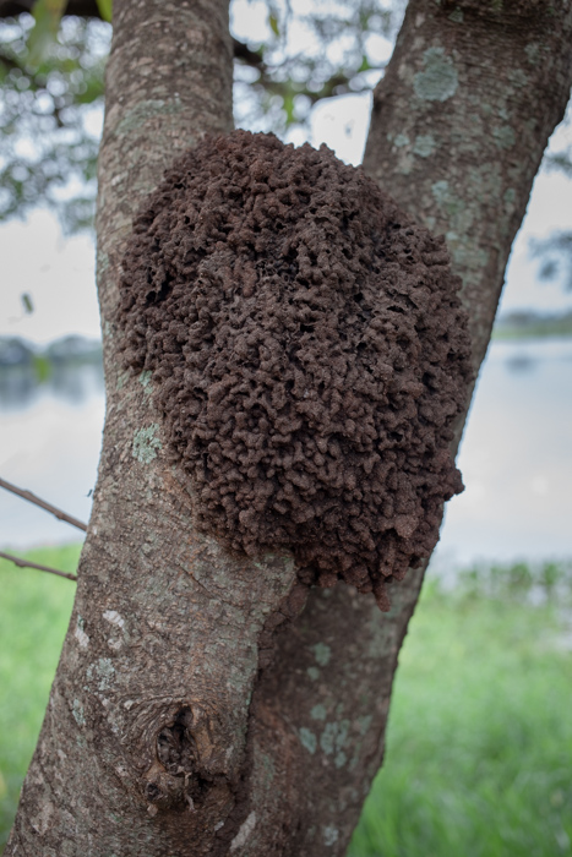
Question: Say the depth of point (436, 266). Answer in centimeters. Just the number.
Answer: 69.9

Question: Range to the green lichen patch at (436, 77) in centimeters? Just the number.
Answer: 82.8

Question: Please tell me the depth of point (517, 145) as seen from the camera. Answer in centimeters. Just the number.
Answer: 82.5

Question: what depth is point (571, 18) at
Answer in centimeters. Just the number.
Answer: 80.6

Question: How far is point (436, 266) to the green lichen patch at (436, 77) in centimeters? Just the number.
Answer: 23.3

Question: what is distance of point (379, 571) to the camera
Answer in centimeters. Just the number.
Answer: 66.9

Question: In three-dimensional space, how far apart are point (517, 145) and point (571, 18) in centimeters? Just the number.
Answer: 11.5

